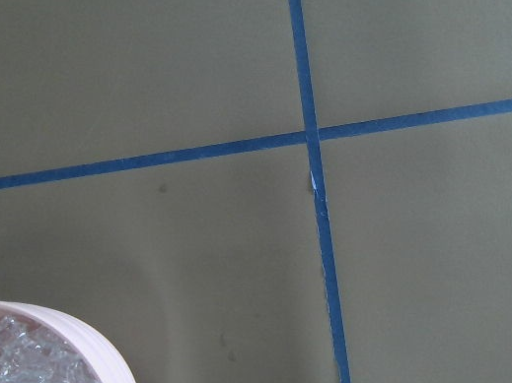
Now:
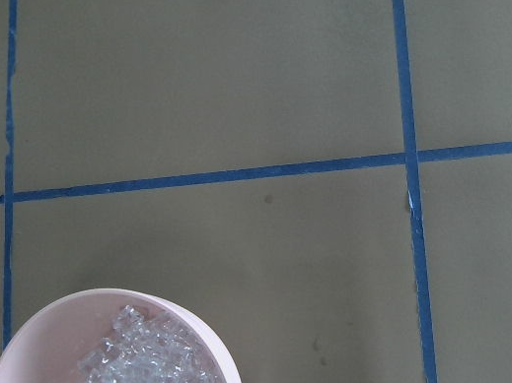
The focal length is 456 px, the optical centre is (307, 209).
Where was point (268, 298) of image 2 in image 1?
[169, 295]
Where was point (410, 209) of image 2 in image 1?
[313, 190]
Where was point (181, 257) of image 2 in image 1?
[70, 257]
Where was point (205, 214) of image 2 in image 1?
[95, 208]
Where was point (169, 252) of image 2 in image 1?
[57, 253]
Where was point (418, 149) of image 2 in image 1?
[319, 126]
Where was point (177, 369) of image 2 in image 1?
[64, 382]
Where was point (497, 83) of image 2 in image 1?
[396, 53]
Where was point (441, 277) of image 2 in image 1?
[348, 259]
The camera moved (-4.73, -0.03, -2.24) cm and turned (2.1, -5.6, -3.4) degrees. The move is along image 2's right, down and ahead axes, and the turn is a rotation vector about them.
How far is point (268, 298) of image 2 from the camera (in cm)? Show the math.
Same point in image 1: (169, 295)
Lens distortion: small
With the camera's turn undone = (169, 295) rotated by (-2.1, 5.6, 3.4) degrees = (210, 303)
Disparity in x = 210 − 268 = -58 px
Pixels from centre = 210 − 307 = -97 px
Depth = (focal length × move right − pixels from centre × move ahead) / disparity = (456 × (-4.73) − (-97) × (-2.24)) / (-58) = (-2156.88 − 217.28) / (-58) = -2374.16 / (-58) = 40.9 cm
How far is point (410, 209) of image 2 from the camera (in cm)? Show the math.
Same point in image 1: (313, 190)
Lens distortion: small
With the camera's turn undone = (313, 190) rotated by (-2.1, 5.6, 3.4) degrees = (358, 208)
Disparity in x = 358 − 410 = -52 px
Pixels from centre = 358 − 307 = 51 px
Depth = (focal length × move right − pixels from centre × move ahead) / disparity = (456 × (-4.73) − 51 × (-2.24)) / (-52) = (-2156.88 − (-114.24)) / (-52) = -2042.64 / (-52) = 39.3 cm
